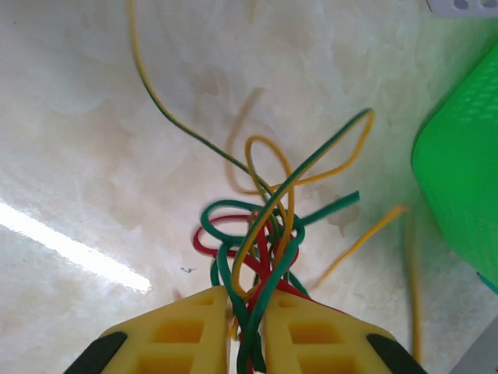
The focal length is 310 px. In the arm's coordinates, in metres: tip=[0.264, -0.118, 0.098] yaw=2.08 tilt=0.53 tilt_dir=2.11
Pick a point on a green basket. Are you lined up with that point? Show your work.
Green basket: pixel (455, 148)
Where the gripper would land: (163, 194)
Offset right in the picture ~ 0.195 m
Offset up in the picture ~ 0.007 m
Picture right, in the arm's axes = (cos(yaw), sin(yaw)) = (cos(2.08), sin(2.08)) = (-0.487, 0.873)
Picture up, in the arm's axes = (-sin(yaw), cos(yaw)) = (-0.873, -0.487)
Move = offset right * picture right + offset up * picture up = 0.195 * (-0.487, 0.873) + 0.007 * (-0.873, -0.487) = (-0.101, 0.167) m
New position = tip + move = (0.264, -0.118) + (-0.101, 0.167) = (0.163, 0.049) m
Length of the move = sqrt((-0.101)**2 + 0.167**2) = 0.195 m
Lined up (within 0.02 m)? 0.195 >= 0.02, so no
